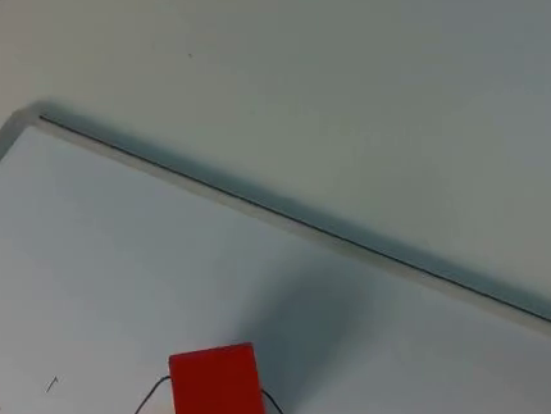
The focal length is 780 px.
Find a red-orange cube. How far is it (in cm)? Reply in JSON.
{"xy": [214, 381], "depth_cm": 44.7}
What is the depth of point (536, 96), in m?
0.648
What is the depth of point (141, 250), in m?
0.600
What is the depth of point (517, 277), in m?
0.581
